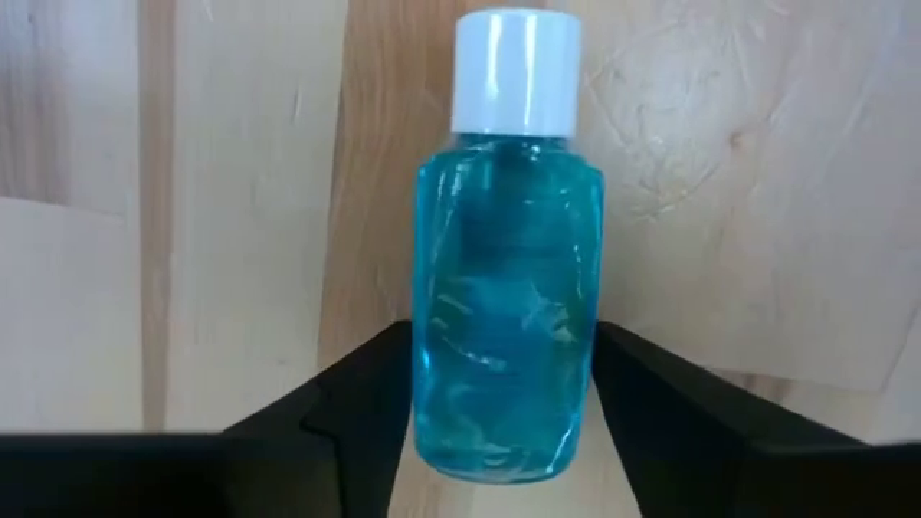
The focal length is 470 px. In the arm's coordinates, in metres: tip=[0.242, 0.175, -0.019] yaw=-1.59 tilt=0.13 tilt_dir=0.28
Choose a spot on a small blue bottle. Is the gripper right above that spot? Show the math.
Small blue bottle: pixel (502, 288)
Spot straight below the gripper: (505, 339)
Error right in the image ≈ -0.002 m
Error up in the image ≈ 0.021 m
Image right, in the arm's axes = (cos(yaw), sin(yaw)) = (cos(-1.59), sin(-1.59)) = (-0.019, -1.000)
Image up, in the arm's axes = (-sin(yaw), cos(yaw)) = (1.000, -0.019)
Move = error right × image right + error up × image up = -0.002 × (-0.019, -1.000) + 0.021 × (1.000, -0.019) = (0.021, 0.002) m
New position = tip + move = (0.242, 0.175) + (0.021, 0.002) = (0.263, 0.177) m
Distance to move = √(0.021² + 0.002²) = 0.021 m
Lined up (within 0.02 m)? 0.021 ≥ 0.02, so no
